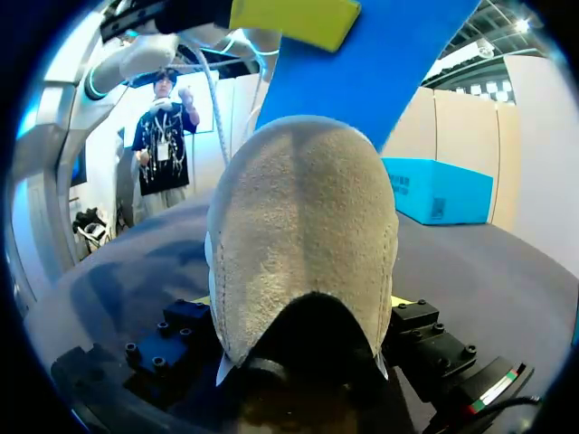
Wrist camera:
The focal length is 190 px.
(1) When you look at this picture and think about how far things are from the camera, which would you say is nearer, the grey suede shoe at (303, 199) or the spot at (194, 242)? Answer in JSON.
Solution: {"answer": "grey suede shoe at (303, 199)"}
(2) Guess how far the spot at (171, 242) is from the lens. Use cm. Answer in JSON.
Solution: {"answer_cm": 24.7}
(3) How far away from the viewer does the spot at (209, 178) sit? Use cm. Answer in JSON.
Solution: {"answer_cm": 170.6}
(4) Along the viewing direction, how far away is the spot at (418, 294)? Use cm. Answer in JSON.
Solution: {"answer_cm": 15.2}
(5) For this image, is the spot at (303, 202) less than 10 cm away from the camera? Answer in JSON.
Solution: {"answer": true}
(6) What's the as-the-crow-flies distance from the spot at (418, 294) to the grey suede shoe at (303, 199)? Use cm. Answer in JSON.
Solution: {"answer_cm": 16.5}
